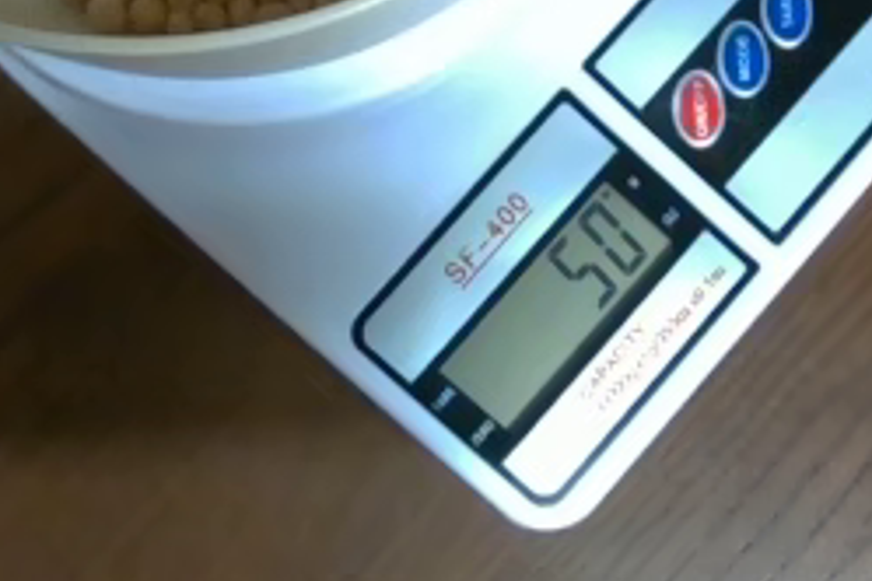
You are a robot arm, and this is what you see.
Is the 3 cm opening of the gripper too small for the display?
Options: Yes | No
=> No
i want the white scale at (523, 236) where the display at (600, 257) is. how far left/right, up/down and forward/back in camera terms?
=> 1.6 cm to the right, 0.4 cm down and 0.2 cm forward.
